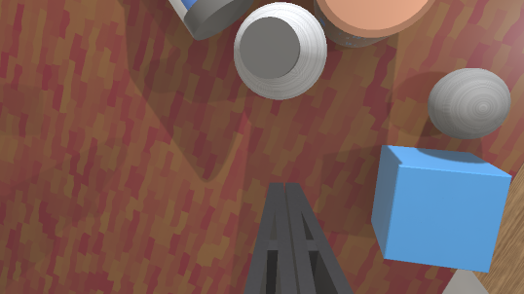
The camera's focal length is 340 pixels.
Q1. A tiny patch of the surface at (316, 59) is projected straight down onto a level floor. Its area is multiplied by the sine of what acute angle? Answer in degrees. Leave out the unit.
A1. 29

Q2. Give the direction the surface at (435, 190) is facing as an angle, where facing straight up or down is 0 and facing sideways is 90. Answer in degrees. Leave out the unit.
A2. 0

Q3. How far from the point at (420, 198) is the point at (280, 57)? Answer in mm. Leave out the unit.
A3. 161

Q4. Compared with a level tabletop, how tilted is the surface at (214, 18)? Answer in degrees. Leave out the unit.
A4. 89

